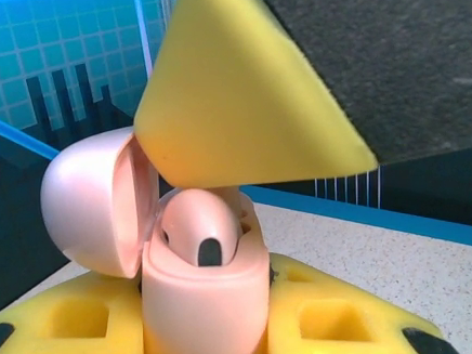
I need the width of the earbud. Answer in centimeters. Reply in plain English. The estimated width of the earbud is 1.3 centimetres.
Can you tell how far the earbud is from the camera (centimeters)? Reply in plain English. The earbud is at a depth of 6.0 centimetres.
